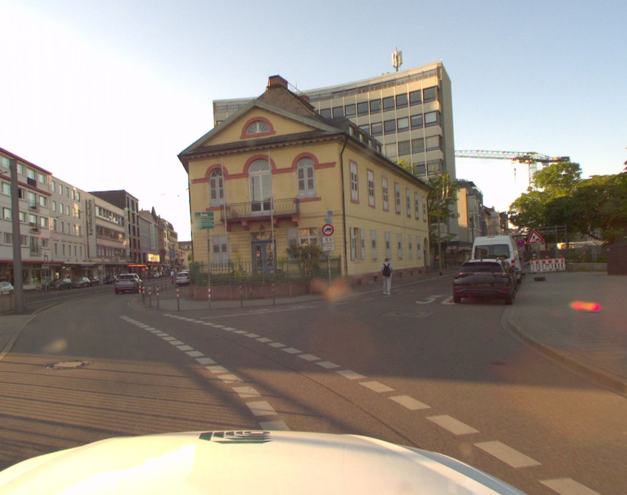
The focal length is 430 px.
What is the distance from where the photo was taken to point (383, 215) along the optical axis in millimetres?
33975

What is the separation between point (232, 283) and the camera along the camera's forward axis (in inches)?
789

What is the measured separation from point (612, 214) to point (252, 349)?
8809cm

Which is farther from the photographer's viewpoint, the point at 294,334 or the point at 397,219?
the point at 397,219

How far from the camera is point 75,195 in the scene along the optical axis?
210 feet

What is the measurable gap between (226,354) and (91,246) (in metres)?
71.1

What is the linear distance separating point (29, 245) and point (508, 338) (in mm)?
55484

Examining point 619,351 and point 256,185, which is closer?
point 619,351

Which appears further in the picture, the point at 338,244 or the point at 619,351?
the point at 338,244

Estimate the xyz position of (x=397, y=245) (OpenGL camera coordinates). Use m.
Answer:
(6.47, 0.09, -37.39)

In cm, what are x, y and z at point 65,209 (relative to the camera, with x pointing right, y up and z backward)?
(-3735, 580, -5975)

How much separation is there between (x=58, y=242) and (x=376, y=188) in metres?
47.3

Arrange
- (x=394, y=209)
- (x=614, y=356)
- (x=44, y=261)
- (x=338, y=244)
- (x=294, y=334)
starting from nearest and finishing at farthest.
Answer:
(x=614, y=356) < (x=294, y=334) < (x=338, y=244) < (x=394, y=209) < (x=44, y=261)

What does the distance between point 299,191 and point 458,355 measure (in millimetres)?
20093

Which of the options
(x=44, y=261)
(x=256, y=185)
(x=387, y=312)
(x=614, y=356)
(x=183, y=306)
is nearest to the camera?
(x=614, y=356)

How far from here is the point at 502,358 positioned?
23.6 ft

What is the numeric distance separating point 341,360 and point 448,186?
170ft

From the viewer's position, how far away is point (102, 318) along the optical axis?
518 inches

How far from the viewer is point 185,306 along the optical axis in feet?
55.0

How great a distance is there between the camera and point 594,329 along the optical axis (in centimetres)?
945

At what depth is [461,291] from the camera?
1550 centimetres

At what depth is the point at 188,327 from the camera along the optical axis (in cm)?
1069

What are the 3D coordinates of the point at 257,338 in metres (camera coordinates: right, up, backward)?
(-1.20, -1.87, -8.89)
